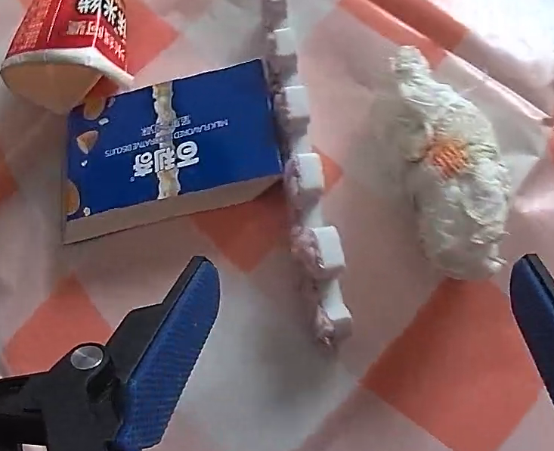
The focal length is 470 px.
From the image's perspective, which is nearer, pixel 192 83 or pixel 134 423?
pixel 134 423

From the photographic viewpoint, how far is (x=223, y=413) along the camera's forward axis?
0.533 ft

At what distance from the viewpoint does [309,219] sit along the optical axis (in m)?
0.160

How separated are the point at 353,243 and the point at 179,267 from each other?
0.225 feet

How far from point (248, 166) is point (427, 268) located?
2.92 inches

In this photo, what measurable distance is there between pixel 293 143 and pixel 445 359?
0.312ft

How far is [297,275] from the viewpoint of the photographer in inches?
6.79

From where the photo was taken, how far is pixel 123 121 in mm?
187

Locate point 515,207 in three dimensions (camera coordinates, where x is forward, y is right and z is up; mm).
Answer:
(152, 85, 4)

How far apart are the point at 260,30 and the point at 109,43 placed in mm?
73

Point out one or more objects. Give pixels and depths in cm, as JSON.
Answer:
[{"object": "red cup", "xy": [74, 37], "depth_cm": 18.4}, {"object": "crumpled white rag", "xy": [448, 166], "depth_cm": 13.7}, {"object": "long notched white foam strip", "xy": [304, 173], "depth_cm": 15.9}]

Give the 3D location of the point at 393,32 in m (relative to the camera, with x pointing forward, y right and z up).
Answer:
(0.186, 0.049, 0.083)

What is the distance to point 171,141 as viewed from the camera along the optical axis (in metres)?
0.179

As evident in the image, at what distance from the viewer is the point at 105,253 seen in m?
0.191

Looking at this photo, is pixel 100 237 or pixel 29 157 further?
pixel 29 157

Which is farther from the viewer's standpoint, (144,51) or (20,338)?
(144,51)

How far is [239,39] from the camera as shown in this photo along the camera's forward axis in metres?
0.208

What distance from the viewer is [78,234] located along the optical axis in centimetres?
18.6
